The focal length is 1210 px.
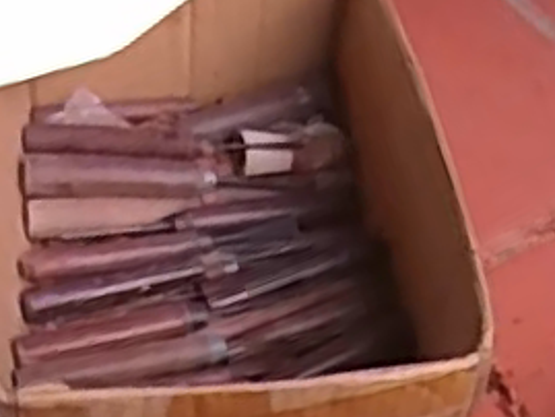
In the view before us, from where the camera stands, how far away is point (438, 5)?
2.981 ft

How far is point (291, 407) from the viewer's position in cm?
53.6

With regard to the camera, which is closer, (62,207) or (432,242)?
(432,242)

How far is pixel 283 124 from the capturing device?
0.77m

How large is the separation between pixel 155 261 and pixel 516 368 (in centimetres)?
22.2

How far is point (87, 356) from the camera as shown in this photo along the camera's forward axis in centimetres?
64.9

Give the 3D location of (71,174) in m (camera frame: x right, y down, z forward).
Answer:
(-0.125, -0.021, 0.725)

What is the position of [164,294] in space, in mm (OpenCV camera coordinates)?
(-66, 50, 697)

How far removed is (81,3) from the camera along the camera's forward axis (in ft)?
2.11

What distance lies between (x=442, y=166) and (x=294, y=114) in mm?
184

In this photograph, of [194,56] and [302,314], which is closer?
[302,314]

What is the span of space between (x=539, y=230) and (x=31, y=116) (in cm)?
33.7

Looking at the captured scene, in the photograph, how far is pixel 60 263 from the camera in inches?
27.64

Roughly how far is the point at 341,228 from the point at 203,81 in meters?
0.14

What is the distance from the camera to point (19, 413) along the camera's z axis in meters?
0.52

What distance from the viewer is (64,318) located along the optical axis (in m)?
0.69

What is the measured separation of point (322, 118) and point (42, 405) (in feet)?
1.06

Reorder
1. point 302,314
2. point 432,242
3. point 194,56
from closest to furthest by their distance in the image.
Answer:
point 432,242, point 302,314, point 194,56

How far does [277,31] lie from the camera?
0.76m

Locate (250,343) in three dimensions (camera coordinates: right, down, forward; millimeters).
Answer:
(-15, 77, 682)

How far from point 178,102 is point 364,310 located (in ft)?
0.66

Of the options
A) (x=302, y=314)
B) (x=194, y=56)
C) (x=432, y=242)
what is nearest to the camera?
(x=432, y=242)
